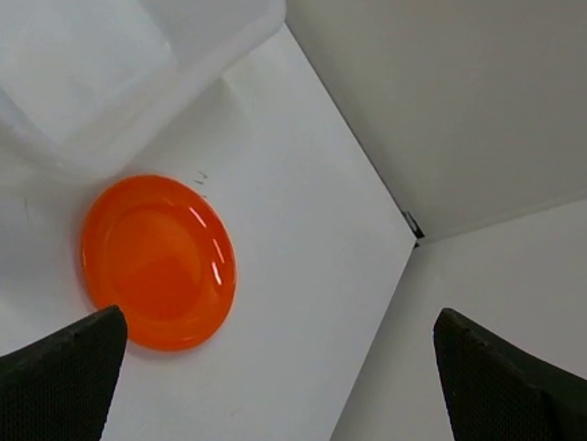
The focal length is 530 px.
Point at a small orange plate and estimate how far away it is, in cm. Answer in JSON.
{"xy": [156, 248], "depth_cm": 45.3}
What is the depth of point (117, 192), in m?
0.43
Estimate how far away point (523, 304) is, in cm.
61.0
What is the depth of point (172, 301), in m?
0.45
